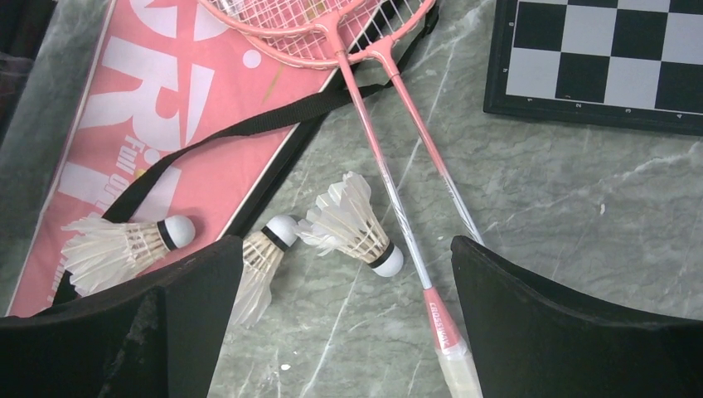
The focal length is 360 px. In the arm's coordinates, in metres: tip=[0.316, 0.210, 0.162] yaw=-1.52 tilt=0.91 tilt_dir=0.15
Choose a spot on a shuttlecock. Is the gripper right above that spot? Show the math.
Shuttlecock: pixel (113, 250)
Going straight down, the gripper lands at: (370, 227)
Offset right in the picture ≈ -0.187 m
Offset up in the picture ≈ -0.018 m
Picture right, in the arm's axes = (cos(yaw), sin(yaw)) = (cos(-1.52), sin(-1.52)) = (0.051, -0.999)
Picture up, in the arm's axes = (-sin(yaw), cos(yaw)) = (0.999, 0.051)
Move = offset right × picture right + offset up × picture up = -0.187 × (0.051, -0.999) + (-0.018) × (0.999, 0.051) = (-0.028, 0.186) m
New position = tip + move = (0.316, 0.210) + (-0.028, 0.186) = (0.288, 0.396) m
Length of the move = √((-0.028)² + 0.186²) = 0.188 m
Lined up (within 0.02 m)? 0.188 ≥ 0.02, so no
